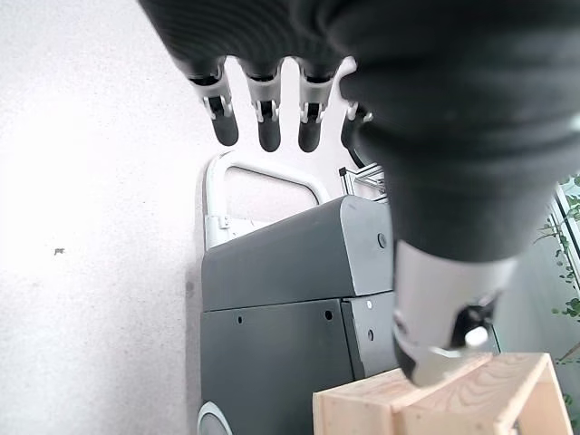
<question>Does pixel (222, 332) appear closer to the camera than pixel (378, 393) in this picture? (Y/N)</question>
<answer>N</answer>
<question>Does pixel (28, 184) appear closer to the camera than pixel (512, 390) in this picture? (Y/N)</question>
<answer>N</answer>
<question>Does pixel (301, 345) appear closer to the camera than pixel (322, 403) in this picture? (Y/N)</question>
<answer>N</answer>
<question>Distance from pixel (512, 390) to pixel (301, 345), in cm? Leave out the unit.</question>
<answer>22.0</answer>
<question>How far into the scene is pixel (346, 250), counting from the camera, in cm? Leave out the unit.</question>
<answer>34.0</answer>
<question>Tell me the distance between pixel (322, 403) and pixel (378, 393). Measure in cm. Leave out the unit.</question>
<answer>4.7</answer>
